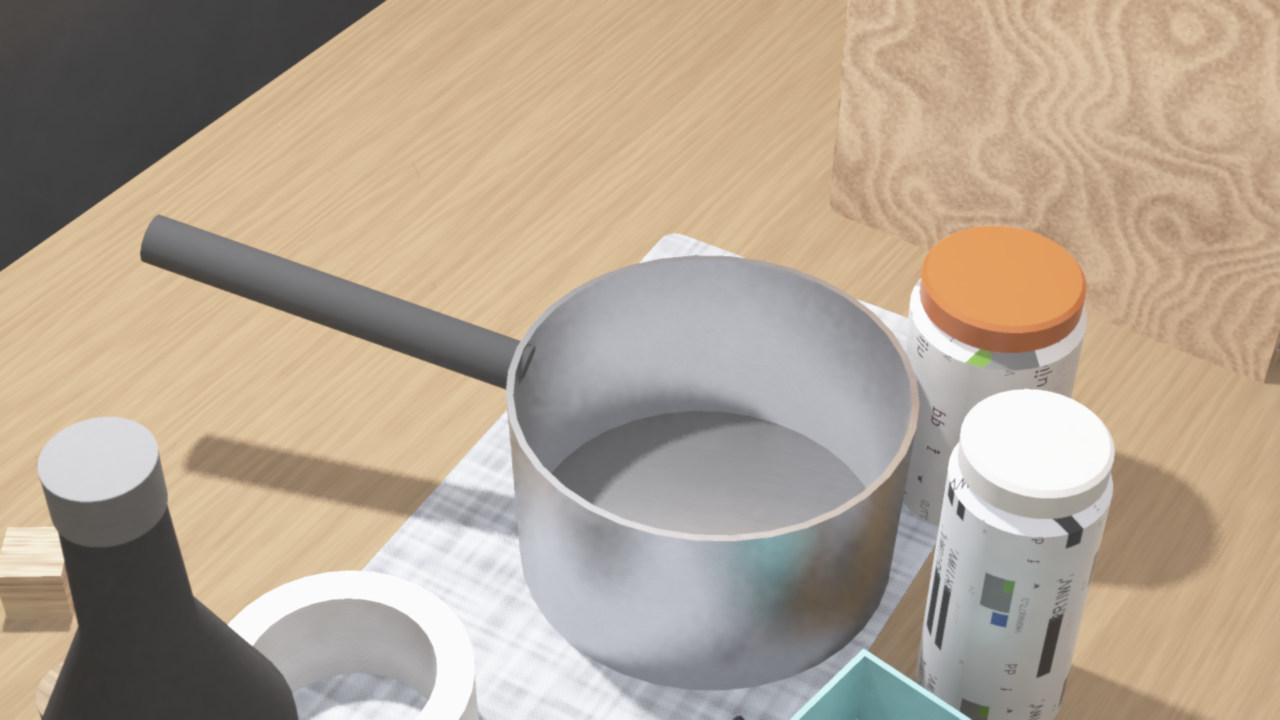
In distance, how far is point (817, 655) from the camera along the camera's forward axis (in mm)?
841

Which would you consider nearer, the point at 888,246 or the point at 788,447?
the point at 788,447

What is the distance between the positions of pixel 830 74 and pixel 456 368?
400 millimetres

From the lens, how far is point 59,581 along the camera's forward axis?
84.6 cm

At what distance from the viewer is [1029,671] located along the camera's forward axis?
782mm

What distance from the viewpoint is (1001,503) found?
0.727 metres

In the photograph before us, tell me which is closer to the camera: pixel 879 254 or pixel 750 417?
pixel 750 417

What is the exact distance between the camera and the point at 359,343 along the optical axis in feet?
3.253

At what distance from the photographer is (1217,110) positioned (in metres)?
0.901

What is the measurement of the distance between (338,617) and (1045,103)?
16.09 inches

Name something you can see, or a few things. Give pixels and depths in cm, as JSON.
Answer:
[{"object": "cube", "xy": [34, 575], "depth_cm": 84.4}, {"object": "jar", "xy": [986, 338], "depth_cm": 82.0}]

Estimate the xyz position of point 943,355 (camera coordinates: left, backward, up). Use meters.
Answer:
(-0.125, -0.834, 0.002)

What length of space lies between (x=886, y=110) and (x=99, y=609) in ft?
1.900

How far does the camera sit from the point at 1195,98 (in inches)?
35.60

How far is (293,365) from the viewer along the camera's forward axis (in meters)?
0.980

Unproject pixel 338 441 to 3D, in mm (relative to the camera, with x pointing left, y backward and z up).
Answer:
(141, -942, -38)

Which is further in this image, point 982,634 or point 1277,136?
point 1277,136

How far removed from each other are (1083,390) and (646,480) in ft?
0.724
